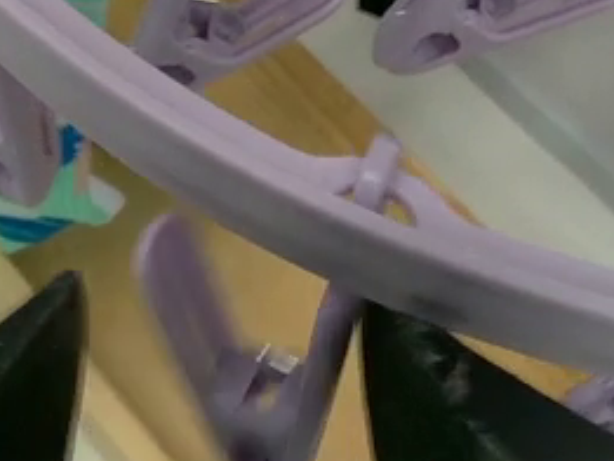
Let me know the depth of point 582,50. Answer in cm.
59.9
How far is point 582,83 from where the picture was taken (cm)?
61.5
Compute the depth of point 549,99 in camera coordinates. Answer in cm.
64.2
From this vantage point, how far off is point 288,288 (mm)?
539
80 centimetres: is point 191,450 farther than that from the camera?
No
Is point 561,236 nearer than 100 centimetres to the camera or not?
Yes
